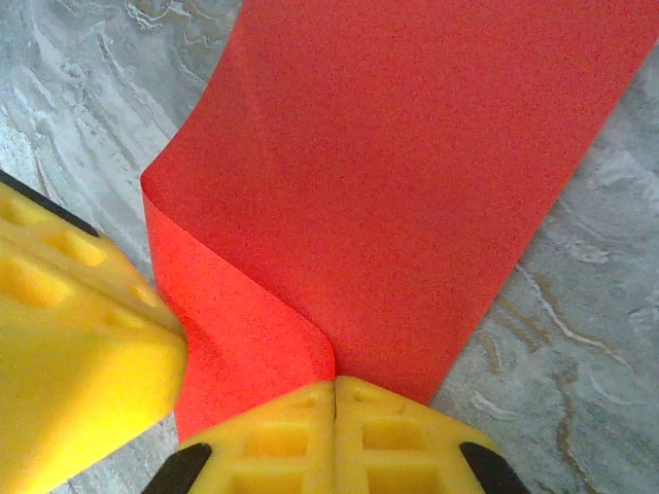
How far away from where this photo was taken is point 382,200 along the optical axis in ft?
0.302

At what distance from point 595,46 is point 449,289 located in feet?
0.176

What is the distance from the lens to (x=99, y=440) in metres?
0.063

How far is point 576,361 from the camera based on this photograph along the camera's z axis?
75 mm

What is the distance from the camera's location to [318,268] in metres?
0.099

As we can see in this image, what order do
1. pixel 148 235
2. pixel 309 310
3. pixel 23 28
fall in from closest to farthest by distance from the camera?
pixel 309 310
pixel 148 235
pixel 23 28

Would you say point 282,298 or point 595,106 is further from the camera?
point 282,298

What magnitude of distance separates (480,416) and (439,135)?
6.0 cm

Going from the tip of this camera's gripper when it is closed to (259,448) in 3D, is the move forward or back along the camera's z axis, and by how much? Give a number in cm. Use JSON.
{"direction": "back", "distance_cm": 2.1}

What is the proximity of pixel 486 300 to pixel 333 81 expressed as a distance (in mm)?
63

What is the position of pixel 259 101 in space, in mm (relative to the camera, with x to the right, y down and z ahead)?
(-19, -39, 108)

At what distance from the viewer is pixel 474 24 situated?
0.084 meters

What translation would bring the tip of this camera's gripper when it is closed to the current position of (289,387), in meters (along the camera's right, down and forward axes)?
(-0.011, 0.000, 0.008)

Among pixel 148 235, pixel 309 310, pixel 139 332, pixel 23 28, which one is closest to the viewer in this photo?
pixel 139 332

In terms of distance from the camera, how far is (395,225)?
0.297ft

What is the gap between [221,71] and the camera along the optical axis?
0.377 ft

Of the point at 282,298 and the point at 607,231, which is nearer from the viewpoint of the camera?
the point at 607,231

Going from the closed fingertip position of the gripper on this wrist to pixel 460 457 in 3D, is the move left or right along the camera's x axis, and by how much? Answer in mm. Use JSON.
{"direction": "right", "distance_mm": 18}

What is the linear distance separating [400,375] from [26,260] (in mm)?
73

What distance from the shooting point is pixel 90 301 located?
6.4 centimetres

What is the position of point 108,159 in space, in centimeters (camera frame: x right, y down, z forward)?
(-7.7, -3.1, 13.9)

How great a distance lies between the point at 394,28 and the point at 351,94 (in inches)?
0.68

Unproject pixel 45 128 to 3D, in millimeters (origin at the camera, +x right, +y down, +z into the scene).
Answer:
(-112, -47, 157)

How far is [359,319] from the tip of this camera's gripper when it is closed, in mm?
20

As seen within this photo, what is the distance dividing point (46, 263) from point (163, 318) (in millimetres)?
21

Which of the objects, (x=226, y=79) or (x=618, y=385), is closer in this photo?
(x=618, y=385)

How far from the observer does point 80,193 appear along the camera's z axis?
0.477 feet
